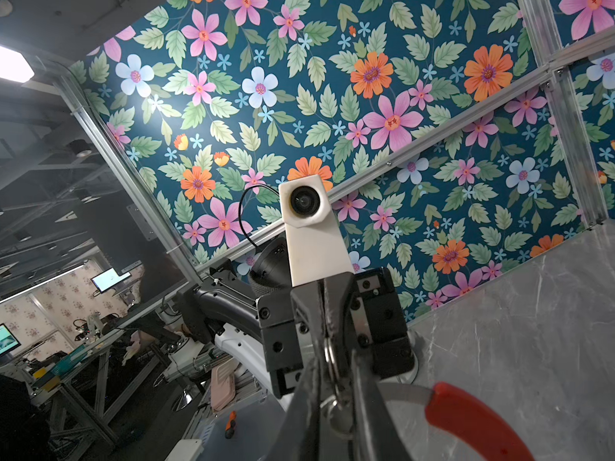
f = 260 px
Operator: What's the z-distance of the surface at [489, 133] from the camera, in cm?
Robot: 62.3 centimeters from the camera.
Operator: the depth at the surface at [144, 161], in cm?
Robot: That's 71.9 centimeters.
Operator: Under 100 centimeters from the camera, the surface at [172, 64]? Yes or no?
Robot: Yes
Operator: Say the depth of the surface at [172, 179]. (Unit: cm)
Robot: Around 72.4 centimeters.
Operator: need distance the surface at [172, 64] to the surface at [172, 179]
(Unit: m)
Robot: Just about 0.261 meters.
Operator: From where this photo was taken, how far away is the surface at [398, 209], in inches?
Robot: About 27.4 inches from the camera.
